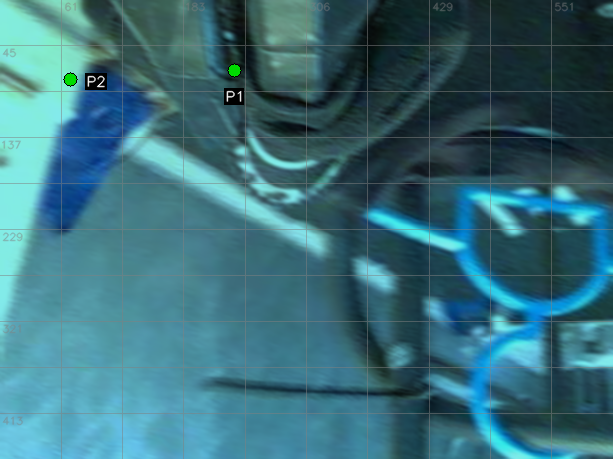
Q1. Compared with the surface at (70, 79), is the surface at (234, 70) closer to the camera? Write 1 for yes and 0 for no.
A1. 1

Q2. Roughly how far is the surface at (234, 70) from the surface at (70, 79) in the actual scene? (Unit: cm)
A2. I get 124.8 centimetres.

